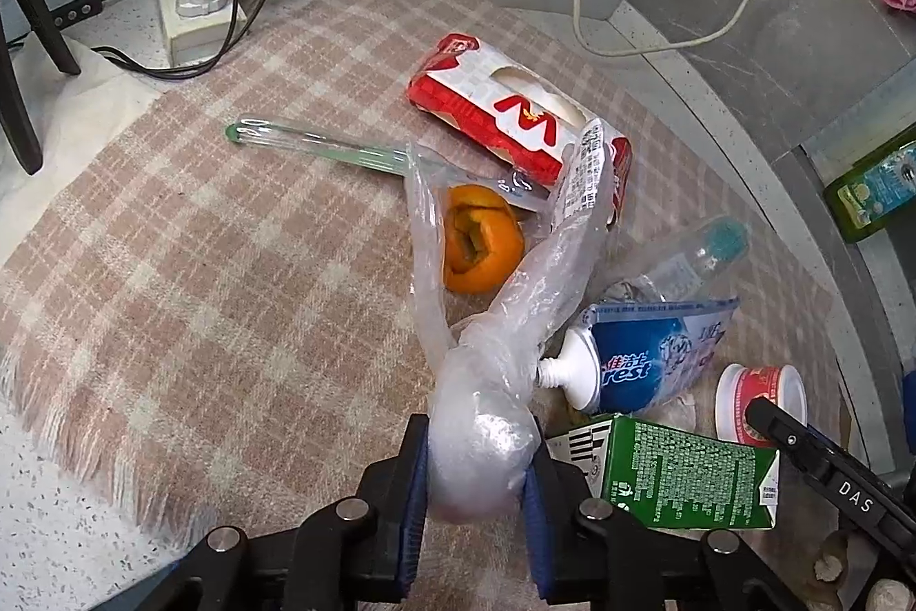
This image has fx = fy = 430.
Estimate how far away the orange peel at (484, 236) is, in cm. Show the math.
Physical size ~ 4.9 cm
Endpoints: (483, 294), (485, 188)
Apparent size = sqrt((485 - 483)**2 + (294 - 188)**2) = 106 px
Distance from the camera = focal length * physical size / apparent size = 430 * 4.9 / 106 = 19.9 cm
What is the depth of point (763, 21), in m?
0.335
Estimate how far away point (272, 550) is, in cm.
6.5
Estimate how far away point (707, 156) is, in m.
0.432
